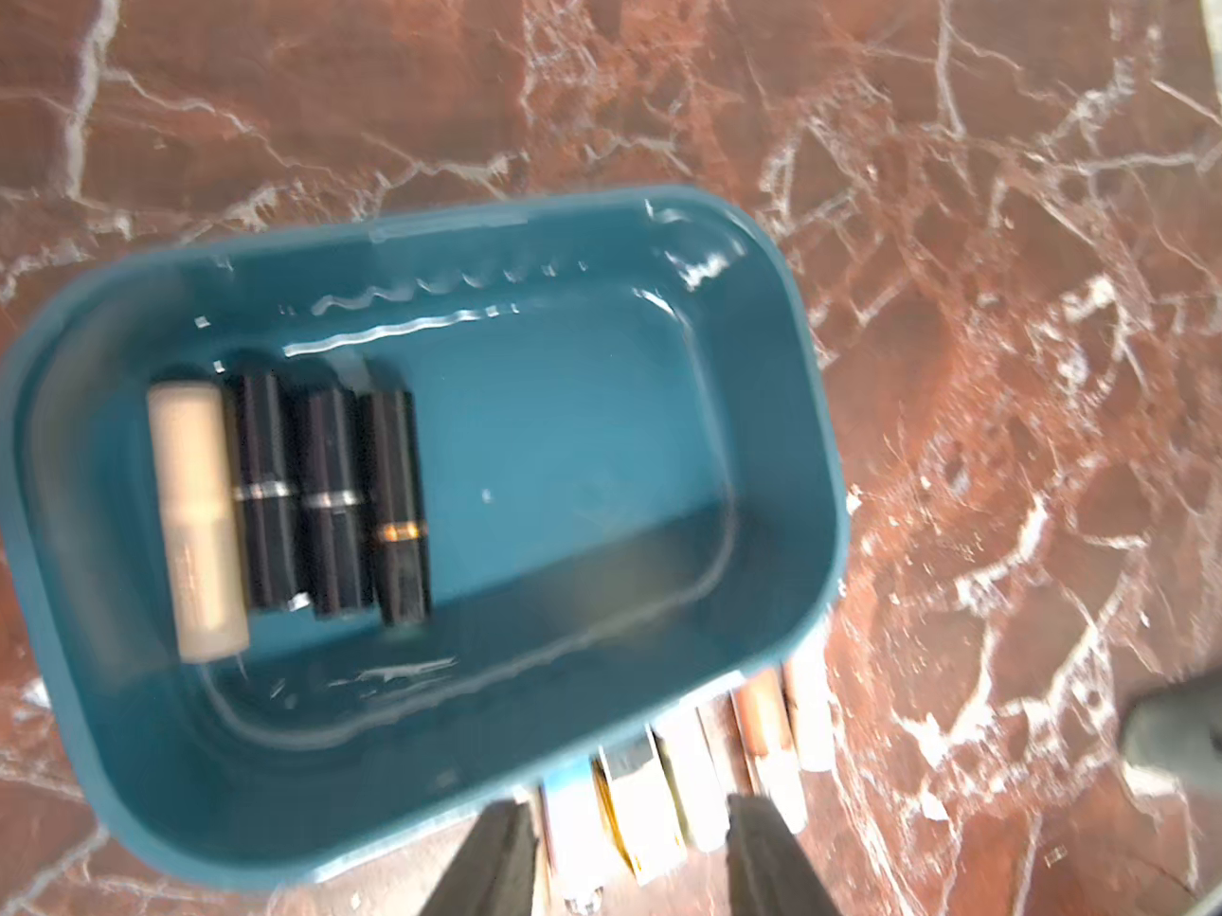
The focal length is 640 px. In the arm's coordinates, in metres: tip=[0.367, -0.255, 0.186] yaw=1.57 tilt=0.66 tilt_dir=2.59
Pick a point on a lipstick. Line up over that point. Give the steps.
Lipstick: at (327, 436)
Going straight down, the gripper lands at: (466, 641)
Error right in the picture ≈ -0.051 m
Error up in the picture ≈ 0.072 m
Picture right, in the arm's axes = (cos(yaw), sin(yaw)) = (cos(1.57), sin(1.57)) = (0.001, 1.000)
Picture up, in the arm's axes = (-sin(yaw), cos(yaw)) = (-1.000, 0.001)
Move = error right × picture right + error up × picture up = -0.051 × (0.001, 1.000) + 0.072 × (-1.000, 0.001) = (-0.072, -0.051) m
New position = tip + move = (0.367, -0.255) + (-0.072, -0.051) = (0.295, -0.306) m
Distance to move = √((-0.072)² + (-0.051)²) = 0.088 m
Lined up before the move (within 0.02 m)? 0.088 ≥ 0.02, so no
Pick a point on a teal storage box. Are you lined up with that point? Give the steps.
Teal storage box: at (592, 337)
Going straight down, the gripper lands at: (466, 641)
Error right in the picture ≈ 0.051 m
Error up in the picture ≈ 0.118 m
Picture right, in the arm's axes = (cos(yaw), sin(yaw)) = (cos(1.57), sin(1.57)) = (0.001, 1.000)
Picture up, in the arm's axes = (-sin(yaw), cos(yaw)) = (-1.000, 0.001)
Move = error right × picture right + error up × picture up = 0.051 × (0.001, 1.000) + 0.118 × (-1.000, 0.001) = (-0.118, 0.051) m
New position = tip + move = (0.367, -0.255) + (-0.118, 0.051) = (0.249, -0.204) m
Distance to move = √((-0.118)² + 0.051²) = 0.129 m
Lined up (within 0.02 m)? 0.129 ≥ 0.02, so no
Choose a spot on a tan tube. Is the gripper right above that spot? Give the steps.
Tan tube: at (182, 404)
Going straight down, the gripper lands at: (466, 641)
Error right in the picture ≈ -0.094 m
Error up in the picture ≈ 0.079 m
Picture right, in the arm's axes = (cos(yaw), sin(yaw)) = (cos(1.57), sin(1.57)) = (0.001, 1.000)
Picture up, in the arm's axes = (-sin(yaw), cos(yaw)) = (-1.000, 0.001)
Move = error right × picture right + error up × picture up = -0.094 × (0.001, 1.000) + 0.079 × (-1.000, 0.001) = (-0.079, -0.094) m
New position = tip + move = (0.367, -0.255) + (-0.079, -0.094) = (0.288, -0.349) m
Distance to move = √((-0.079)² + (-0.094)²) = 0.123 m
Lined up (within 0.02 m)? 0.123 ≥ 0.02, so no
